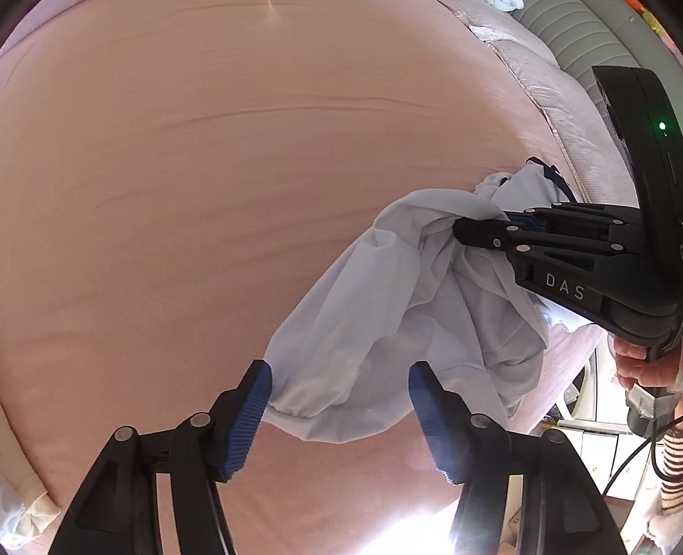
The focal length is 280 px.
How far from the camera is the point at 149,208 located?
14.6 cm

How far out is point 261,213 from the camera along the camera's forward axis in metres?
0.170

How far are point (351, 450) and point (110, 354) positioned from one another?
0.542ft

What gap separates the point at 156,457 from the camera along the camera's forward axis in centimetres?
5.8

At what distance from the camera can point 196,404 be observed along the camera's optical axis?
0.439 feet

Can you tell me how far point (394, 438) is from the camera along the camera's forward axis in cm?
16.4

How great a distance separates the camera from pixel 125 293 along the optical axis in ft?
0.434

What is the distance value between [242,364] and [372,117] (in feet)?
0.726

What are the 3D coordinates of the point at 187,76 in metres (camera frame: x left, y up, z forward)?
(0.136, 0.181, 0.170)

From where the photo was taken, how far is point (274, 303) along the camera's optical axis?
0.161 meters

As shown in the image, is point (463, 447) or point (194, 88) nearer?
point (463, 447)

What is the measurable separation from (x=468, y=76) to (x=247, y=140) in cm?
36.0

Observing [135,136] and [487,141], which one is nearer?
[135,136]

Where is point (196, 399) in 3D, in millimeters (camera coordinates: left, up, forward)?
(85, -70, 135)

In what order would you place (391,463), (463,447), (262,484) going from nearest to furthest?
(463,447), (262,484), (391,463)

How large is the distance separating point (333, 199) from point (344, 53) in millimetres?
197

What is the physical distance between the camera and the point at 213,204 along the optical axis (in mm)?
161

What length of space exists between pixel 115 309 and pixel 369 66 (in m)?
0.319

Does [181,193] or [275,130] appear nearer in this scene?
[181,193]

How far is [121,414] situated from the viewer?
4.54 inches

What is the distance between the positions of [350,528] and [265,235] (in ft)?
0.717

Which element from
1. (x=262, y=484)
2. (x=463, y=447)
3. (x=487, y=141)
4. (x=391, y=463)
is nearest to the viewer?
(x=463, y=447)

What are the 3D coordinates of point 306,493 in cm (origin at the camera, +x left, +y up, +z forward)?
(2.3, -14.0, 14.0)
